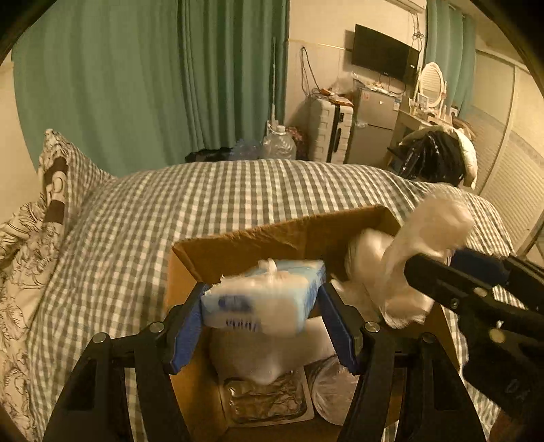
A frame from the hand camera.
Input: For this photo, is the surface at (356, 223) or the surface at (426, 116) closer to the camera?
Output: The surface at (356, 223) is closest.
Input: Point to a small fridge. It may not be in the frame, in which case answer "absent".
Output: (374, 126)
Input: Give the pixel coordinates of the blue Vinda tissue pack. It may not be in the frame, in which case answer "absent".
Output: (264, 303)
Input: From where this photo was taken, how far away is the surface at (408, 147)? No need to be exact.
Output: It's about 42 inches away.
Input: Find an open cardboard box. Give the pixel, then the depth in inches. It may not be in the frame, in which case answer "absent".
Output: (238, 245), 7 inches
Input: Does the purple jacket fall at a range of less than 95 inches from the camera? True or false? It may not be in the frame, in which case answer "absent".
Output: absent
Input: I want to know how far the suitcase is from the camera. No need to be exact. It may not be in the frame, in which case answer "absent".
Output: I'd estimate 57 inches.
